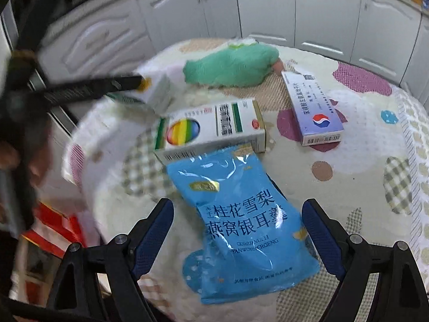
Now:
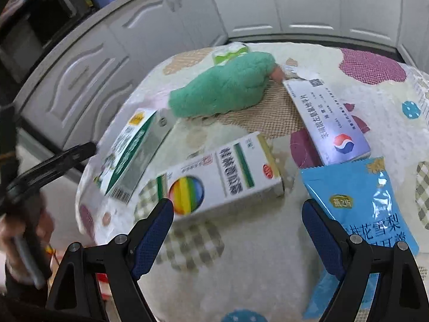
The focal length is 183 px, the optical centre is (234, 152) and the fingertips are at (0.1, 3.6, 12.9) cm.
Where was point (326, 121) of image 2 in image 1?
[309, 103]
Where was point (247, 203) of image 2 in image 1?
[233, 148]
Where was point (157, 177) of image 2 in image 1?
[160, 120]
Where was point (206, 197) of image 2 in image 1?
[200, 135]
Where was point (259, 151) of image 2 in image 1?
[252, 111]
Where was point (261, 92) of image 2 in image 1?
[261, 77]
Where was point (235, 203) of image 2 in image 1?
[223, 143]
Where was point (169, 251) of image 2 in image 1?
[152, 185]
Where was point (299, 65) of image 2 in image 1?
[298, 65]
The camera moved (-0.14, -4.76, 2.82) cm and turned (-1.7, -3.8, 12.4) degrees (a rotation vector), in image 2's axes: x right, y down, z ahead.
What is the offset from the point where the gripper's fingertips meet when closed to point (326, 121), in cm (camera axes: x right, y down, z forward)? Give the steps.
Match in image 1: (309, 103)
Lens distortion: too large to triangulate
Depth: about 14.4 cm
Right of the camera: about 8.0 cm
Down from the camera: about -2.7 cm
From the fingertips = (right, down, depth) - fingertips = (8.0, -2.7, 14.4) - (0.1, 3.6, 12.9) = (7.9, -6.3, 1.5) cm
Between the fingers? no
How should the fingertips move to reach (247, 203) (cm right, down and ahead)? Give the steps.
Match in image 1: (233, 148)
Lens distortion: small
Without the rotation = (233, 148) rotated by (1.7, 3.8, -12.4) degrees = (244, 142)
Parallax in y = 142 - 203 = -61 px
Pixels from centre = 142 - 152 = -10 px
Depth = (focal length * move down - pixels from centre * move ahead) / parallax = (183 * (-4.76) - (-10) * 2.82) / (-61) = (-871.08 - (-28.2)) / (-61) = -842.88 / (-61) = 13.8 cm
Right of the camera = (x - centre x) * depth / focal length = (247 - 234) * 13.8 / 183 = 1.0 cm
Down from the camera = (y - centre y) * depth / focal length = (203 - 152) * 13.8 / 183 = 3.8 cm
From the fingertips = (right, down, depth) - fingertips = (1.0, 3.8, 13.8) - (0.1, 3.6, 12.9) = (0.9, 0.2, 0.9) cm
Between the fingers? maybe
